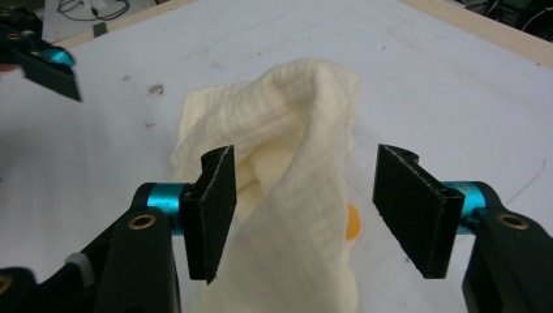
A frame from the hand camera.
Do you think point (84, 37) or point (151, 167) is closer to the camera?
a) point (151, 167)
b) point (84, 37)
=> a)
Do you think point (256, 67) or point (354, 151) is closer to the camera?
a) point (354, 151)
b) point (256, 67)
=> a)
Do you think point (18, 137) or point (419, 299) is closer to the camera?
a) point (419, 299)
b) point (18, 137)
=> a)
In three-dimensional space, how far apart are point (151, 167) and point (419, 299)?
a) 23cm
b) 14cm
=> a)
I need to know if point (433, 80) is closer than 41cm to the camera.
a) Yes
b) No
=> a)
